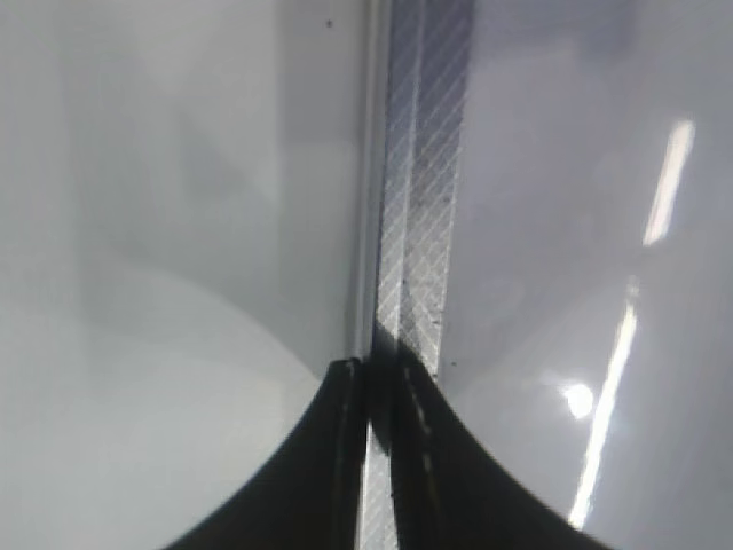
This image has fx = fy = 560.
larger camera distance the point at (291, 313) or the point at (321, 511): The point at (291, 313)
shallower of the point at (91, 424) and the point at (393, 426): The point at (393, 426)
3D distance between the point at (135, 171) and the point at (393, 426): 2.6 inches
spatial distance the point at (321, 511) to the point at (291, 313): 2.2 inches
